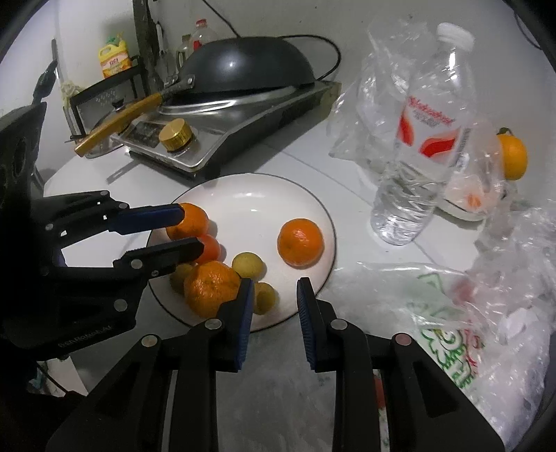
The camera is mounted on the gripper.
Is a finger opening of 7 centimetres wide enough for the orange at pixel <300, 239>?
a) Yes b) No
=> a)
Which way does the brownish-yellow round fruit at pixel <265, 294> have to go in the picture to reach the round white plate at pixel <247, 208>? Up or down?
a) up b) down
=> a)
Measured from the camera, is the round white plate at pixel <247, 208> farther or closer than the brownish-yellow round fruit at pixel <265, 294>?
a) farther b) closer
=> a)
Relative to the round white plate at pixel <247, 208>, how far left/right, up/down and forward/back is the orange at pixel <300, 239>, using the camera's directions?
a) right: 5.0 centimetres; up: 3.1 centimetres; back: 7.2 centimetres b) left: 5.0 centimetres; down: 3.1 centimetres; back: 7.2 centimetres c) right: 5.0 centimetres; down: 3.1 centimetres; back: 7.2 centimetres d) left: 5.0 centimetres; up: 3.1 centimetres; back: 7.2 centimetres
=> c)
